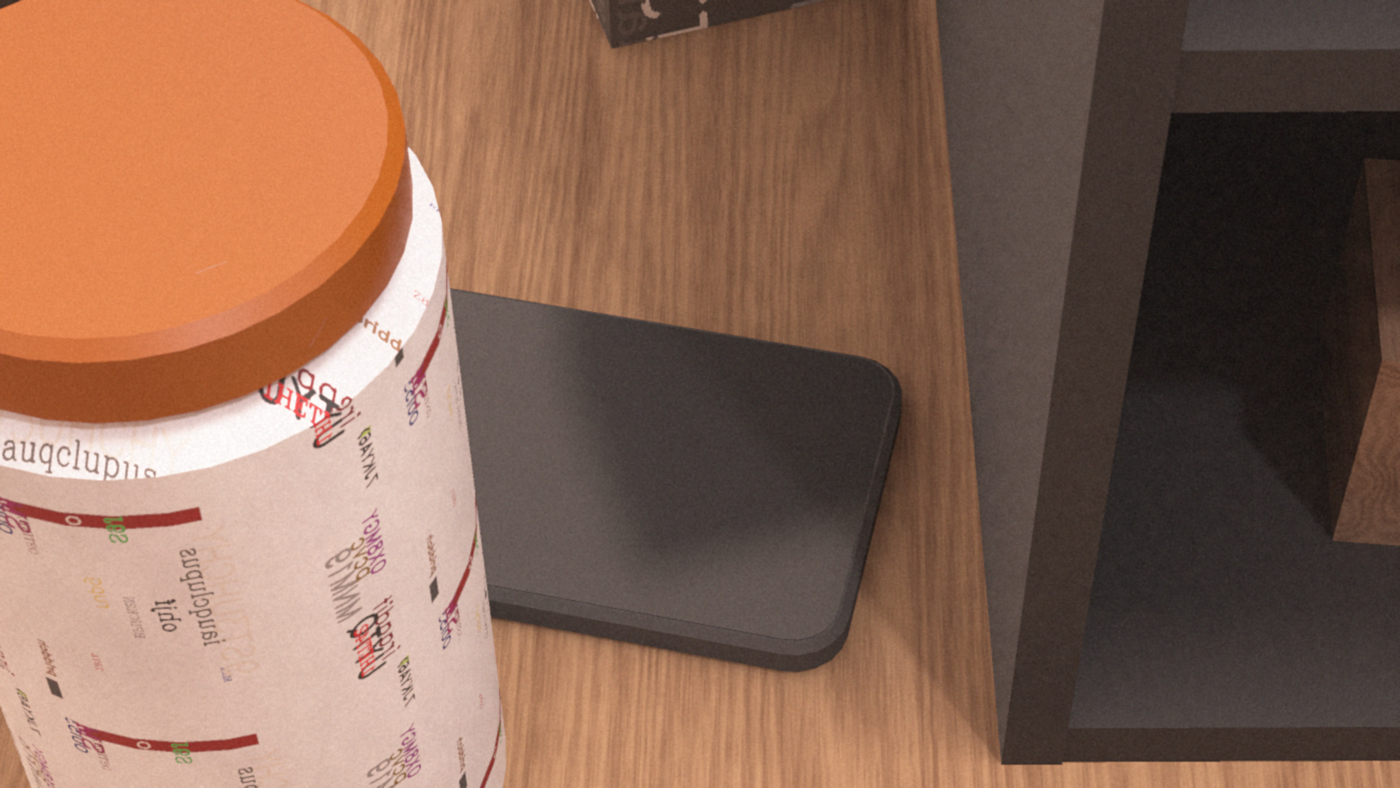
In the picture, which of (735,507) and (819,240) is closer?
(735,507)

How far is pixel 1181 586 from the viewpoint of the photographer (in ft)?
1.479

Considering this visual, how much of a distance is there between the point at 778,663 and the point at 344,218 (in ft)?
0.520

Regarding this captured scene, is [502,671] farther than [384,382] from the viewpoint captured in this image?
Yes

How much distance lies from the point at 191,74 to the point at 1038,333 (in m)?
0.128

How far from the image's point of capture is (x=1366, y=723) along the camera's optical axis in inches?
17.00

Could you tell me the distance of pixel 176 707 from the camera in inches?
13.93

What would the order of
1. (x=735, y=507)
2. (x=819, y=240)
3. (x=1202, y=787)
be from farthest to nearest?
(x=819, y=240) > (x=735, y=507) > (x=1202, y=787)

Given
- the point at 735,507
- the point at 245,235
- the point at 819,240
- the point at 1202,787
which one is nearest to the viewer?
the point at 245,235

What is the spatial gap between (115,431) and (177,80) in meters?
0.048

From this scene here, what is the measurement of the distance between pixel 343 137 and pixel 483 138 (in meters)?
0.216

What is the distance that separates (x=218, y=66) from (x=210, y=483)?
5.6cm

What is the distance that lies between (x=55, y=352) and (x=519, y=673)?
163 millimetres

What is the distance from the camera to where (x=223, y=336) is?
0.308m

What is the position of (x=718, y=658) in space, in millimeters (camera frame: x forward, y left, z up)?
(452, -3, -46)

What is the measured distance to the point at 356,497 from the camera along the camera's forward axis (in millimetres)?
338

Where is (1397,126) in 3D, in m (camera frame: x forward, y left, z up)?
(0.526, -0.141, 0.054)

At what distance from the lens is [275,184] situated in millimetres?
322

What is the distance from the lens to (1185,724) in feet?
1.418

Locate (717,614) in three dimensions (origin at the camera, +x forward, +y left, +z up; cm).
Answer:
(45.1, -0.3, -3.8)

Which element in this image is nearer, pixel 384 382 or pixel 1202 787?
pixel 384 382

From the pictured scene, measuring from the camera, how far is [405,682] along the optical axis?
1.223ft

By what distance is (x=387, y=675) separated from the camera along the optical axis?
14.49 inches
